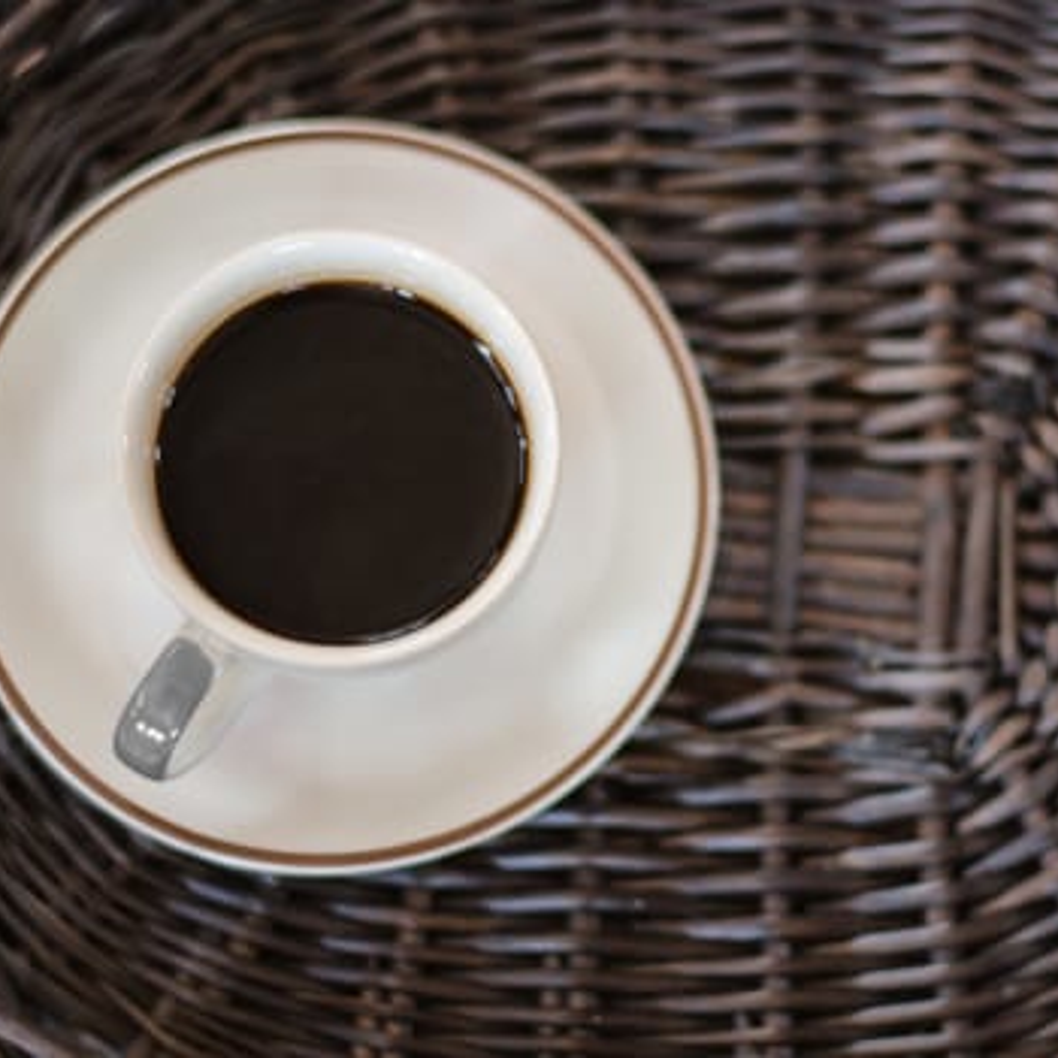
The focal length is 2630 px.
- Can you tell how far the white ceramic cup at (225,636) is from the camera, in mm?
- 438 mm, roughly.
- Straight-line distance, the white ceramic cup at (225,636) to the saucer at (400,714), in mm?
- 41 mm
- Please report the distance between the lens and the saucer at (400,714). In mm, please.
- Around 464 mm.
